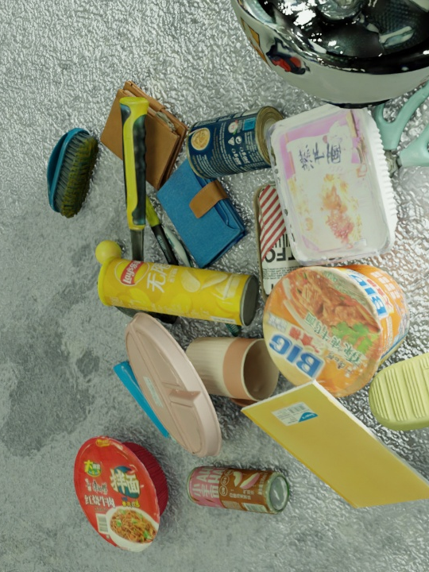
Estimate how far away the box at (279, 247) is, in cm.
91.9
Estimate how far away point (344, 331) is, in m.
0.79
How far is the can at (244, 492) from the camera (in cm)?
103.8
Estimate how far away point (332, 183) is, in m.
0.80
